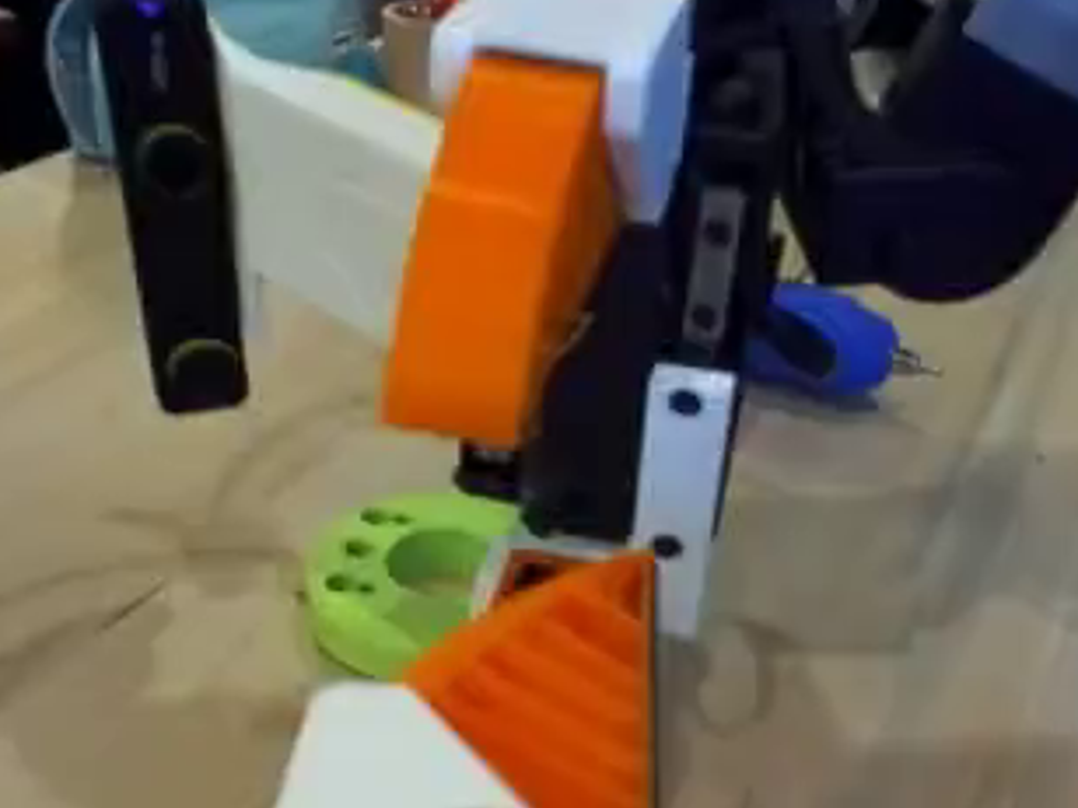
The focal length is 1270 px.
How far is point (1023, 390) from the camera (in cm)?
60.3
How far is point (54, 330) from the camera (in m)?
0.567
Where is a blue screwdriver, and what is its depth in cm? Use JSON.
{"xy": [831, 351], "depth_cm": 56.0}
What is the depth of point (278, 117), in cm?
30.6
